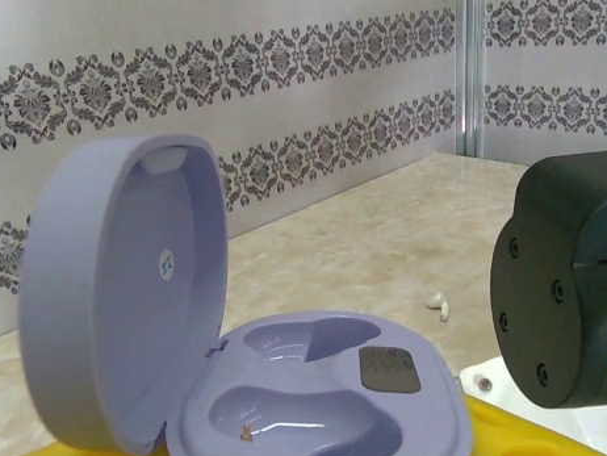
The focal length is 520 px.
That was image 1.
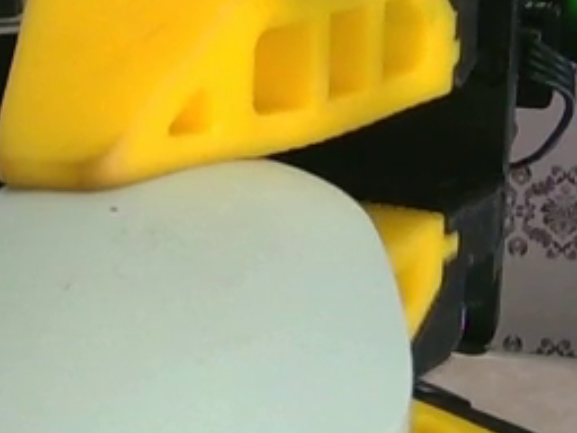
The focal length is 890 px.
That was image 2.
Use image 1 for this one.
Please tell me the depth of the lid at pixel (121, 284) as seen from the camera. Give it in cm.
Close to 7.3 centimeters.

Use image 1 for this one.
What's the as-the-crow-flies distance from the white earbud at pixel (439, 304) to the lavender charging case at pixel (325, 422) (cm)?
Roughly 40.7 centimeters in a straight line.

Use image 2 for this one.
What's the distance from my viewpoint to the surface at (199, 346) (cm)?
I'd estimate 7.1 centimeters.

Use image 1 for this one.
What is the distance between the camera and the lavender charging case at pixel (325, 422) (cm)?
Estimated at 7.2 centimeters.

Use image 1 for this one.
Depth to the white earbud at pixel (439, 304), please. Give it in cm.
About 45.9 centimeters from the camera.

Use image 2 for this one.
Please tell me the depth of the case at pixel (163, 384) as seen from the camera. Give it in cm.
6.7 centimeters, roughly.

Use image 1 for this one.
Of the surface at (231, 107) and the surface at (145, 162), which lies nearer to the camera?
The surface at (145, 162), it seems.

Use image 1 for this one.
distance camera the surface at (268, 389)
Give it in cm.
Around 7.5 centimeters.

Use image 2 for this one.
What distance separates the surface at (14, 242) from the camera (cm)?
That's 7.8 centimeters.

